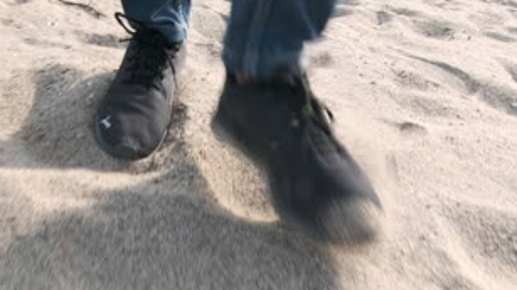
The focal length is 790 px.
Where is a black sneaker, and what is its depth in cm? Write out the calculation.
Location: (300, 157)
Endpoints: (229, 75), (367, 240)
Apparent size = √((367 - 229)² + (240 - 75)²) = 215 px
True size ≈ 25.4 cm
Depth = focal length × true size / apparent size = 790 × 25.4 / 215 = 93.3 cm
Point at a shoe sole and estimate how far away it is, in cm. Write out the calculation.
Location: (288, 216)
Endpoints: (211, 128), (364, 243)
Apparent size = √((364 - 211)² + (243 - 128)²) = 191 px
True size ≈ 21.6 cm
Depth = focal length × true size / apparent size = 790 × 21.6 / 191 = 89.3 cm
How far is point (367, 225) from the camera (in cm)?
90.2
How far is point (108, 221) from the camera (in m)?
0.960
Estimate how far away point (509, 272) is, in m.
1.006
